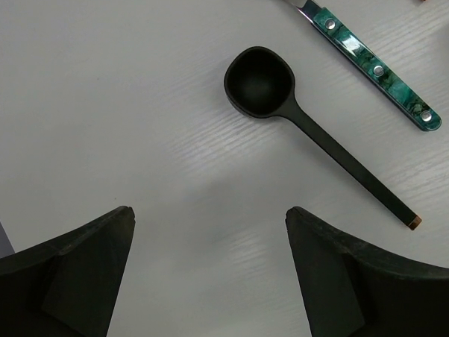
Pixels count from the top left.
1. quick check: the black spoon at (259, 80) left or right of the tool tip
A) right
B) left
A
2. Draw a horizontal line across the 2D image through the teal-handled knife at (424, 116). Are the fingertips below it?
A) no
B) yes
B
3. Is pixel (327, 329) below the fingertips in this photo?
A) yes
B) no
A
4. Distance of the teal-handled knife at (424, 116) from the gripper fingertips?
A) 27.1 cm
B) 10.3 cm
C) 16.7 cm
C
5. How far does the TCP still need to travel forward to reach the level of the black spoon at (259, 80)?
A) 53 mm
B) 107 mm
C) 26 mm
B
